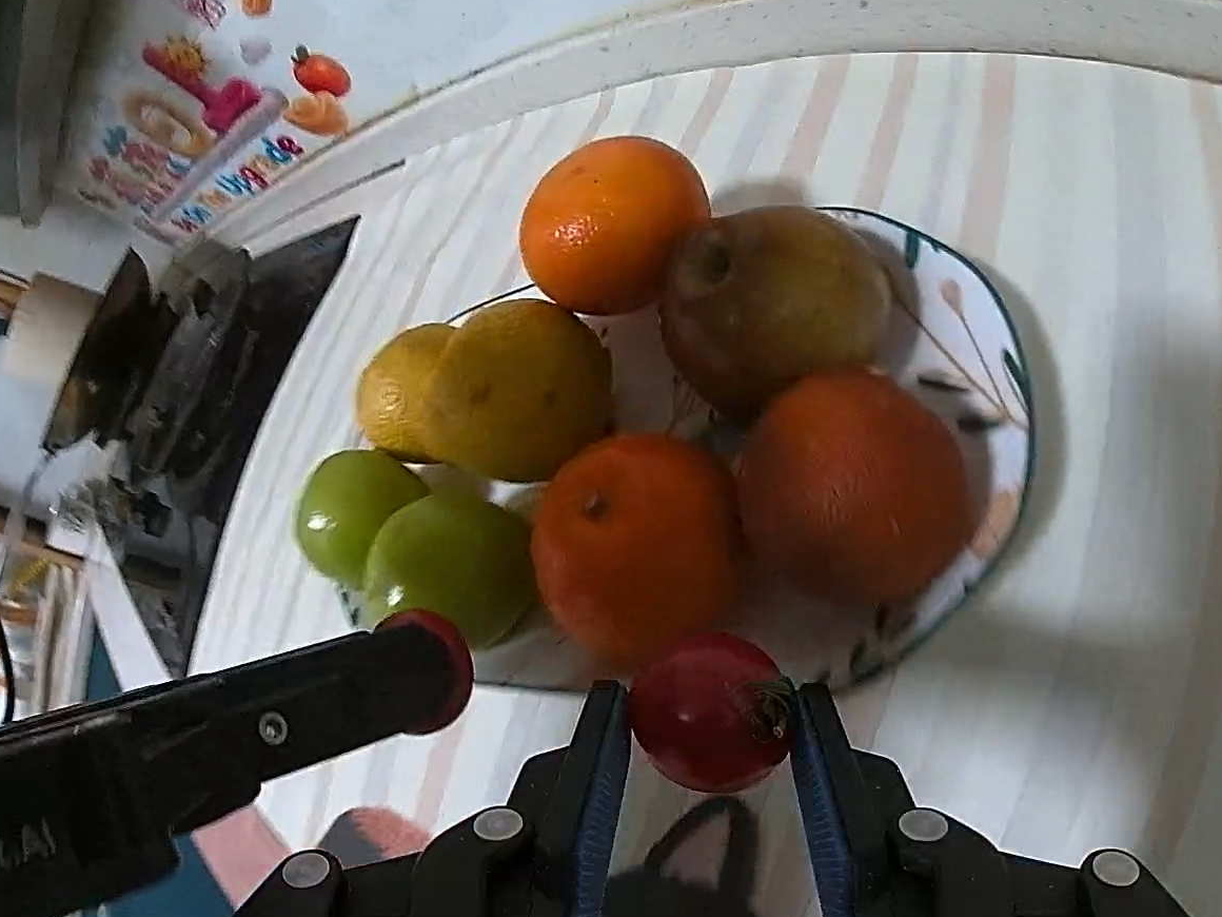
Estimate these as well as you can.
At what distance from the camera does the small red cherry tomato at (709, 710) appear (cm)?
11.0 cm or so.
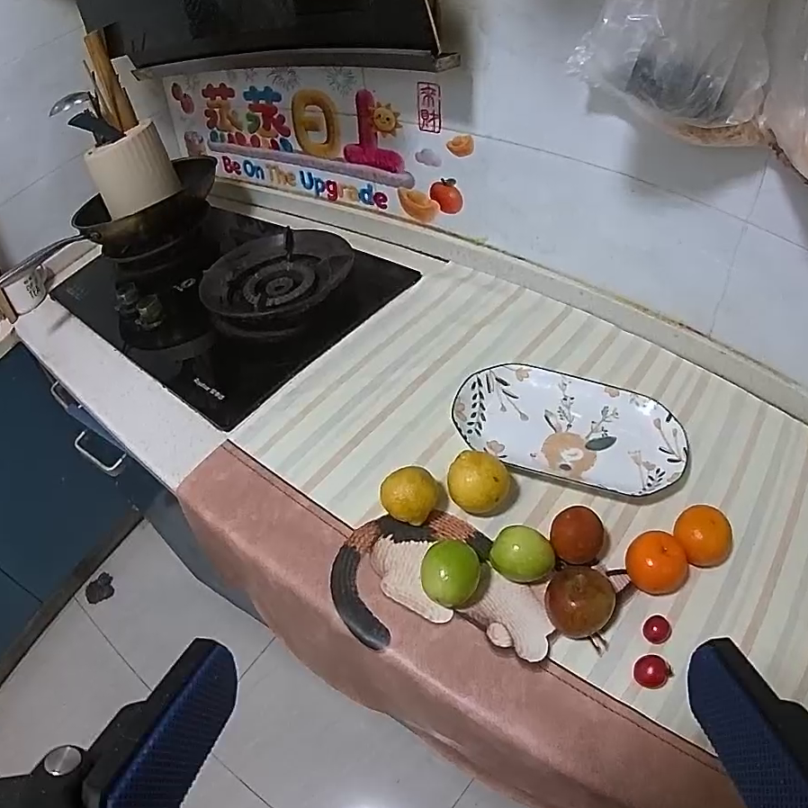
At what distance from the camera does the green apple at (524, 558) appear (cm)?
50.5 cm or so.
